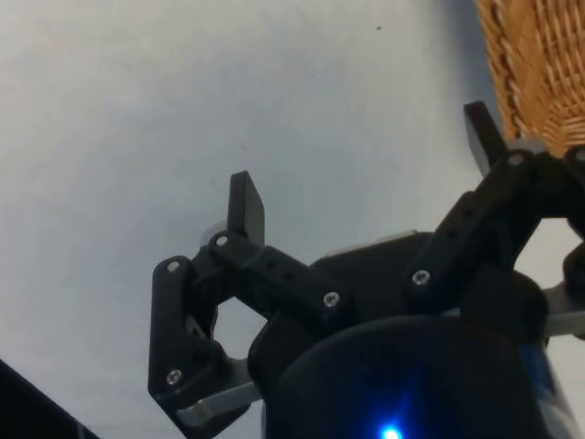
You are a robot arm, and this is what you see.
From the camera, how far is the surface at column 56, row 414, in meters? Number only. 0.694
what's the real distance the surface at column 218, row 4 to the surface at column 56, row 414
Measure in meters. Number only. 0.526
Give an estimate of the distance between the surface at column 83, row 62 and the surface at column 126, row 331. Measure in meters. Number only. 0.270
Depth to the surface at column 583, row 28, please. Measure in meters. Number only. 0.358
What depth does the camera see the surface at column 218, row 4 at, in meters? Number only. 0.365
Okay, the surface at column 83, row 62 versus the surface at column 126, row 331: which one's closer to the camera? surface at column 83, row 62
